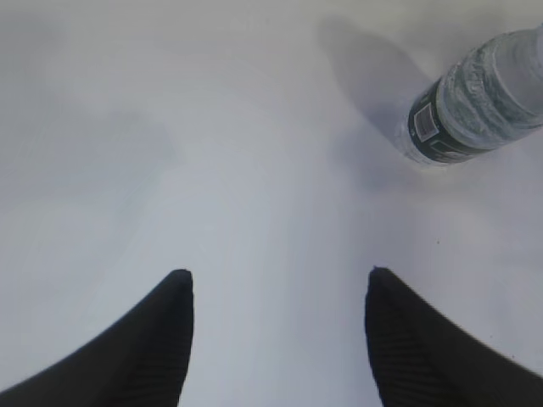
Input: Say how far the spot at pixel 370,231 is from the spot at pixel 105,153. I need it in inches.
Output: They're about 8.7 in apart.
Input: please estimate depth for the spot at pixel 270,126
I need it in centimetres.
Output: Depth: 34.0 cm.
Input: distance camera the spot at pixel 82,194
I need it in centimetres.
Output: The camera is 33.1 cm from the spot at pixel 82,194.
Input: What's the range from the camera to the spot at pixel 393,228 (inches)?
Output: Looks like 13.1 in.
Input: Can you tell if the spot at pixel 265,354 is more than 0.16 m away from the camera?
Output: yes
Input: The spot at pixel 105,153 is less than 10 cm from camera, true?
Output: no
